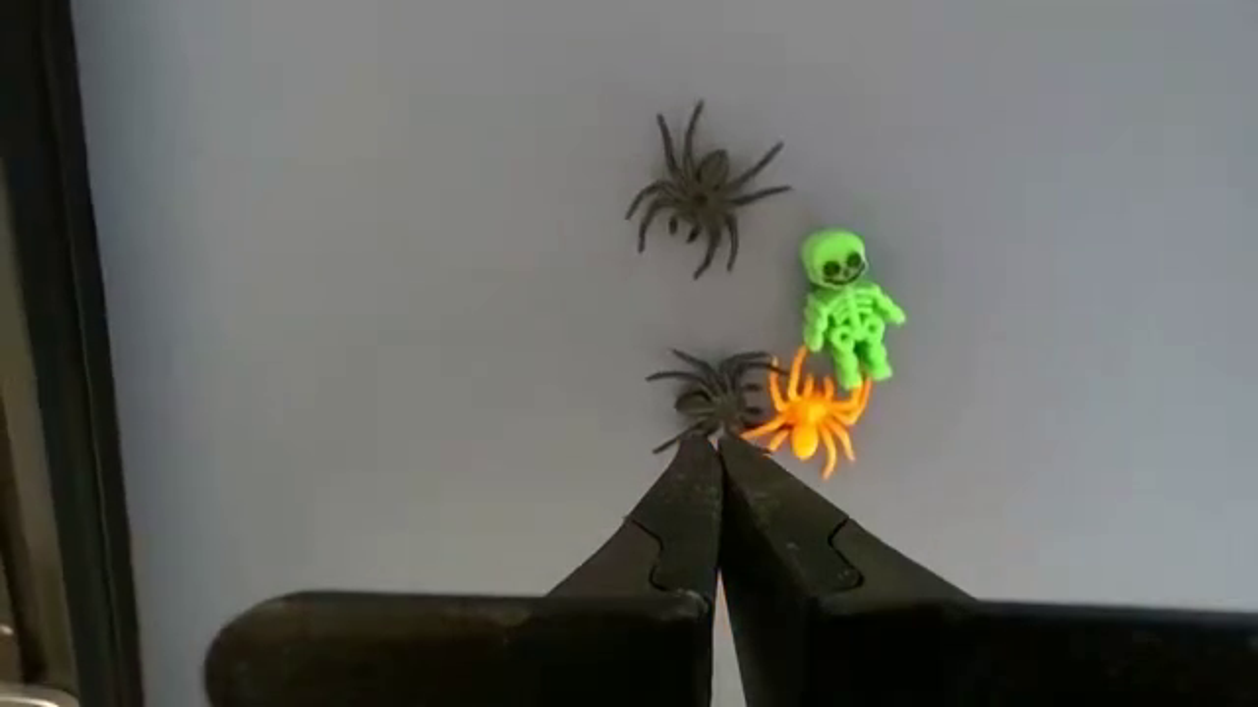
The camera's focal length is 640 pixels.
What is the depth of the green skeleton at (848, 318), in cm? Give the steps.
Real size ≈ 3.5 cm
Edges: (806, 245), (884, 379)
Apparent size = √((884 - 806)² + (379 - 245)²) = 155 px
Distance = focal length · real size / apparent size = 640 · 3.5 / 155 = 14.5 cm
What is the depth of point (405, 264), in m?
0.143
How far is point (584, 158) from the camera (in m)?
0.136
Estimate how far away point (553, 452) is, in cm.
15.8
